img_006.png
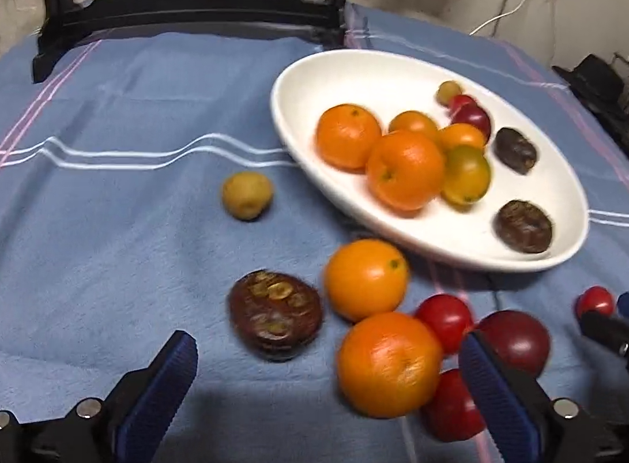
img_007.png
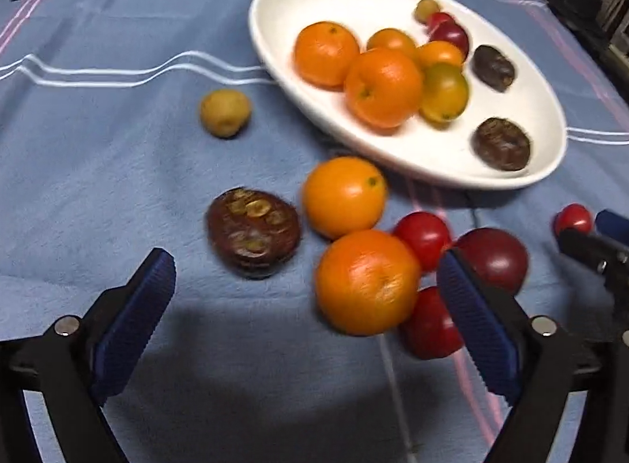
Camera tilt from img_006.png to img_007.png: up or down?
down

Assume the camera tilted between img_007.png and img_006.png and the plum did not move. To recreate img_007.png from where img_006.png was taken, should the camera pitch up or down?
down

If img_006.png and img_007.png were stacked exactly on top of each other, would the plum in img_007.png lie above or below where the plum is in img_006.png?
above

